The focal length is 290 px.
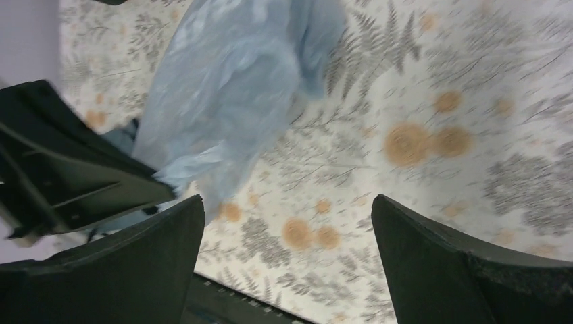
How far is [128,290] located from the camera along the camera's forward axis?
0.08 m

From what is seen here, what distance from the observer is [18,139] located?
17.5cm

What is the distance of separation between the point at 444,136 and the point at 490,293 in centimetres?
25.3

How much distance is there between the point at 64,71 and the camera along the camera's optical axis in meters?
0.63

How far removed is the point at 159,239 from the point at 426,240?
0.286 feet

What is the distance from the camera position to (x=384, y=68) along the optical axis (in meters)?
0.31

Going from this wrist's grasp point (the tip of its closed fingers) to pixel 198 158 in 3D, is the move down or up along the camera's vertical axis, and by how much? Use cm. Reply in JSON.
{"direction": "up", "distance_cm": 2.3}

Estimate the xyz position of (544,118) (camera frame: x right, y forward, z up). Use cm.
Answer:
(21.7, 24.5, 4.0)

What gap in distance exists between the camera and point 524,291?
53 mm

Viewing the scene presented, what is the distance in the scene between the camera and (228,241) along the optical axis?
0.43 metres

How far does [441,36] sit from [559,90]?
0.11m

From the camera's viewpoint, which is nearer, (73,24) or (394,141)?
(394,141)

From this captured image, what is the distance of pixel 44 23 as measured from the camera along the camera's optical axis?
63.1 centimetres

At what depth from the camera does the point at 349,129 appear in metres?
0.33

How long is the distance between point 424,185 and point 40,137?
1.040ft

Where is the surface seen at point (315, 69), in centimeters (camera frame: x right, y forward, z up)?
(3.1, 33.8, 11.1)

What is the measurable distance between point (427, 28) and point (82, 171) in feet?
1.05

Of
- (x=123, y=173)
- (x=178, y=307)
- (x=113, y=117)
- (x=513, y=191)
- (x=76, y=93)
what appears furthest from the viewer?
(x=76, y=93)

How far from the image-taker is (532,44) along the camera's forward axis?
24.6 cm

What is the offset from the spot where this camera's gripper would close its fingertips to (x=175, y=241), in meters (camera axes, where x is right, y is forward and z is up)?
(-0.043, -0.037, -0.011)

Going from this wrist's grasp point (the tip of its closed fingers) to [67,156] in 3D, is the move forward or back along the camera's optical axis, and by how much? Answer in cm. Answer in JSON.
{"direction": "forward", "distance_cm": 3.7}

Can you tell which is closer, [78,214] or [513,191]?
[78,214]

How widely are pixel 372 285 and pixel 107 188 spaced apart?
0.924 ft

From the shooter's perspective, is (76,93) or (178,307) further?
(76,93)

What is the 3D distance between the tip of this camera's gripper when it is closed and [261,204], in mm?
253

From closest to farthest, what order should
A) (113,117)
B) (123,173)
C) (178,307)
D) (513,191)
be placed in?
(178,307)
(123,173)
(513,191)
(113,117)

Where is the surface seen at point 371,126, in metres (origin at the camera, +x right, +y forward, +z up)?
(0.089, 0.317, 0.042)
